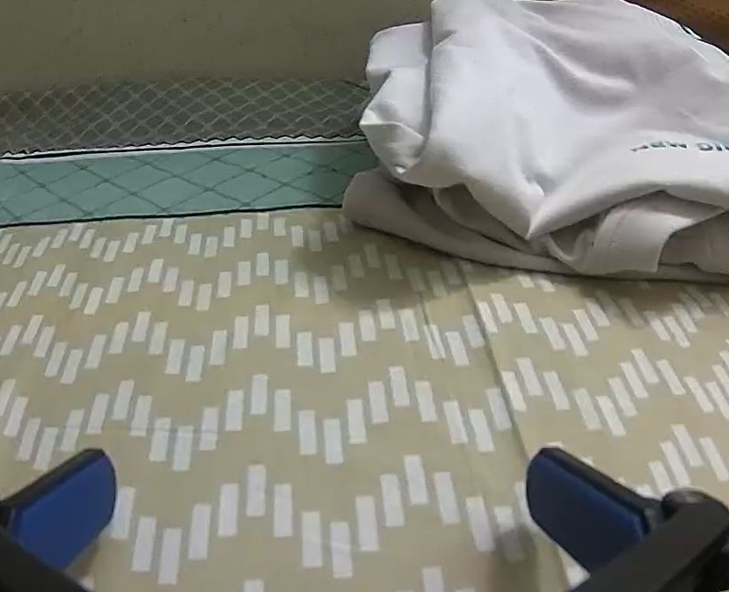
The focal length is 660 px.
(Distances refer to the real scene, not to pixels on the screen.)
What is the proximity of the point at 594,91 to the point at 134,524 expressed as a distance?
0.255 m

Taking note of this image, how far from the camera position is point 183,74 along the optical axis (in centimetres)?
39.2

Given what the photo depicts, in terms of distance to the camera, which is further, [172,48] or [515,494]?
[172,48]

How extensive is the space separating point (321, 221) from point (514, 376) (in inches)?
4.33

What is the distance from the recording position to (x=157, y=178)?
30.0 centimetres

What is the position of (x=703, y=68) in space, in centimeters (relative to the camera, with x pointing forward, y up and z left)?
(26.2, 10.5, -15.9)

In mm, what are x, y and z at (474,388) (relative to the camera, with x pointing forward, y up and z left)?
(187, -27, -32)

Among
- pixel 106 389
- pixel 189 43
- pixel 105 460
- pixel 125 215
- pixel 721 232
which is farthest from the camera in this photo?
pixel 189 43

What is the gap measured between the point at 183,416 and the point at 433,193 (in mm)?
121

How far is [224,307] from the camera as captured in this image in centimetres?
21.6

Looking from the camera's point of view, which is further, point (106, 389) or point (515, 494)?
point (106, 389)

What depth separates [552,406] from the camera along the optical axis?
181 mm

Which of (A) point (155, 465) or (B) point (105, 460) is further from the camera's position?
(A) point (155, 465)

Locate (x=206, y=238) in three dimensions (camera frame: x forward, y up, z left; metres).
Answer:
(0.253, 0.023, 0.063)

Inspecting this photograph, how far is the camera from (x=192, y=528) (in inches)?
5.80

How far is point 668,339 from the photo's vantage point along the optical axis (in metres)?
0.205

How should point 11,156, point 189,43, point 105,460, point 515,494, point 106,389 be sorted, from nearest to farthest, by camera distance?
point 105,460
point 515,494
point 106,389
point 11,156
point 189,43

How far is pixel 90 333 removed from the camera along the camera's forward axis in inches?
7.99

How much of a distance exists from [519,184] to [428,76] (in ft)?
0.192

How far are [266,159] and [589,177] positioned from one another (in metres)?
0.157

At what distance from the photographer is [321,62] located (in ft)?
1.321

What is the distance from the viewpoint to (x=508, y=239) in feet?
0.777
